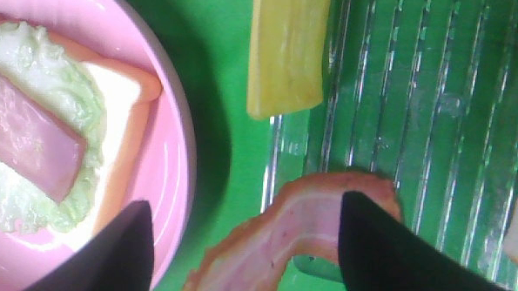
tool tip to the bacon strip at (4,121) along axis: 11.6 cm
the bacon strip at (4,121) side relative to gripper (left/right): left
